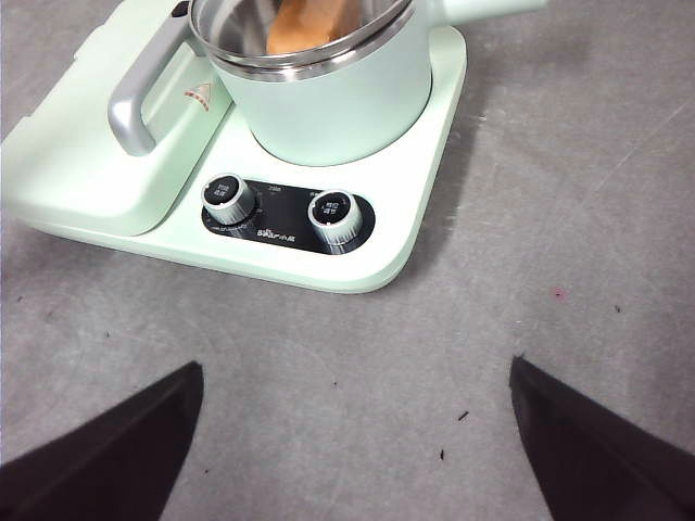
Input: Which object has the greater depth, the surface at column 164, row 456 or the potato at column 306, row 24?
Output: the potato at column 306, row 24
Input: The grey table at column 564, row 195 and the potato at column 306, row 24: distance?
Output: 0.22 m
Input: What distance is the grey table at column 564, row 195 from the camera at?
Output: 0.37 m
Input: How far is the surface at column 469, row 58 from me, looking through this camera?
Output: 0.47 m
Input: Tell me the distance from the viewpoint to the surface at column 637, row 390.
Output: 0.30 m
